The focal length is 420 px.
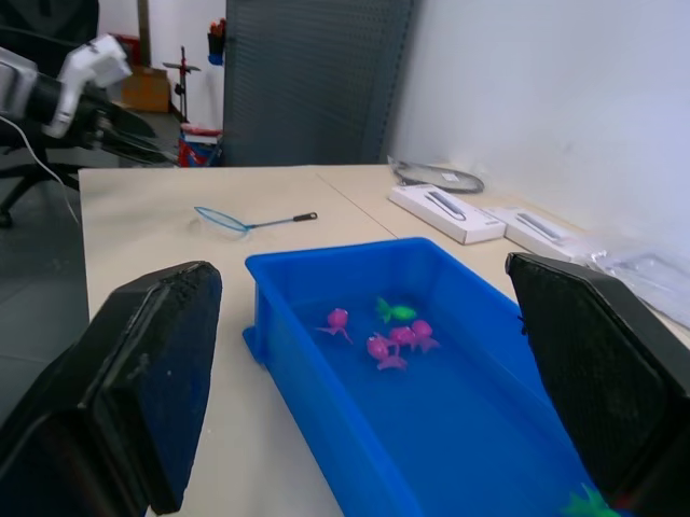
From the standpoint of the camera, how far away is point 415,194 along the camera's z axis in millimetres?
786

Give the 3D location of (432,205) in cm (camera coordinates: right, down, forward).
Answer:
(15.2, -9.0, 75.1)

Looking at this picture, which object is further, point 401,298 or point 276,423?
point 401,298

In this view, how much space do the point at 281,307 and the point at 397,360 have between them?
0.393ft

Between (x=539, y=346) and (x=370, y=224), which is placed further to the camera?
(x=370, y=224)

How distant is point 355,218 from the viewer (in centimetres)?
69.9

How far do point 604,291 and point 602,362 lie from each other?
0.038 feet

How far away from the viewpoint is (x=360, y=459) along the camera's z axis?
0.223 m

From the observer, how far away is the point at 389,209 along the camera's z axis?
756 mm

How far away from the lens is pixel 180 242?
1.713 ft

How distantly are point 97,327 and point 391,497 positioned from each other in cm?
17.4

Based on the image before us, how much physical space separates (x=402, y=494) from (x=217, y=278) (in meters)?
0.149

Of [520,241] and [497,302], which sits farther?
[520,241]

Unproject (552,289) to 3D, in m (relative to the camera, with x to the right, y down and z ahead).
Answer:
(0.039, 0.006, 0.080)

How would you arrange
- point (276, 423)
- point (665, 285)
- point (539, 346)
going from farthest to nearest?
1. point (665, 285)
2. point (276, 423)
3. point (539, 346)

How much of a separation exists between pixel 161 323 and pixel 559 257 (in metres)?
0.703

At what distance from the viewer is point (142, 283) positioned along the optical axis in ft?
0.246

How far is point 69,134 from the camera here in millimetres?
446

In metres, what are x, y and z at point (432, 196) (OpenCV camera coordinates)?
(0.159, -0.111, 0.790)

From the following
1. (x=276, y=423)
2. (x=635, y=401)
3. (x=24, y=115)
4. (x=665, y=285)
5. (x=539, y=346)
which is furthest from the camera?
(x=665, y=285)

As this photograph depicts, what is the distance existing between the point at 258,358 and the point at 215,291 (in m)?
0.269

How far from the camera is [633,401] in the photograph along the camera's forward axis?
0.199ft

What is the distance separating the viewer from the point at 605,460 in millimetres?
66
